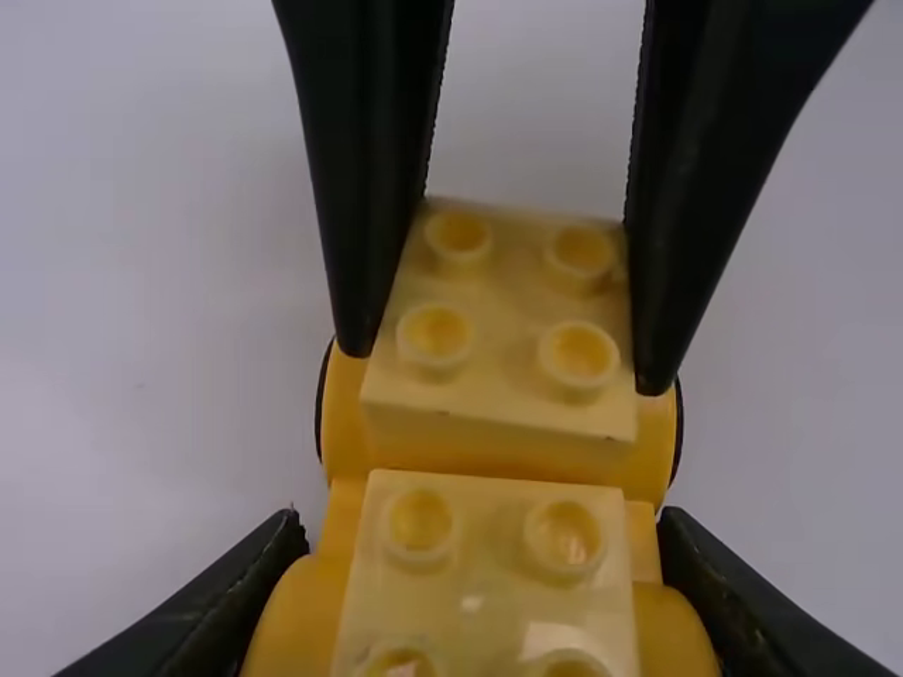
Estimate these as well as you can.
1. Check whether the yellow block at (481, 577) sits less than 7 centimeters away from the jaw tips.
yes
